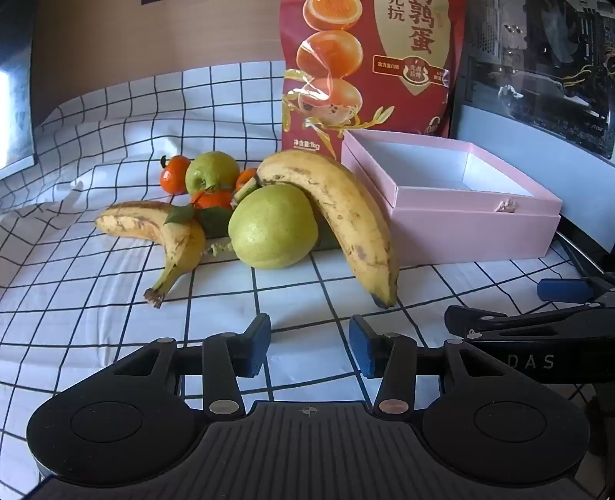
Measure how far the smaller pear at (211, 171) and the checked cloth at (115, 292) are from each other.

~15.3cm

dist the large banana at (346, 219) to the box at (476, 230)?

~11.4cm

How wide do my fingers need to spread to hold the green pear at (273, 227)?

~6.0cm

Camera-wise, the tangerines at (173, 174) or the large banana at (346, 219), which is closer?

the large banana

